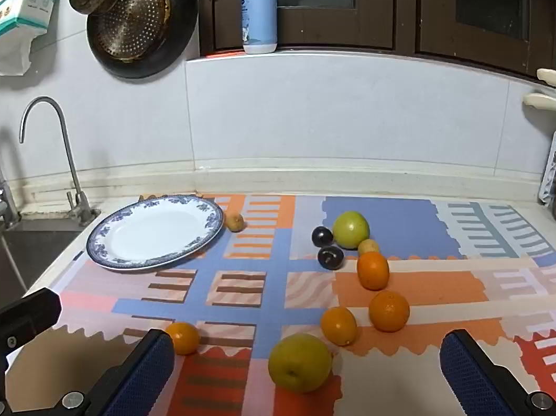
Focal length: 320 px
<question>Jaw opening for the yellow-green apple located at column 301, row 363? [cm]</question>
<answer>4.8</answer>
<question>Now determine: the yellow-green apple located at column 301, row 363 or the blue-rimmed white plate located at column 156, row 232, which is farther from the camera?</question>
<answer>blue-rimmed white plate</answer>
<question>What's the spatial distance between the green apple located at column 351, row 229 and the blue-rimmed white plate located at column 156, row 232? [cm]</question>
<answer>29.1</answer>
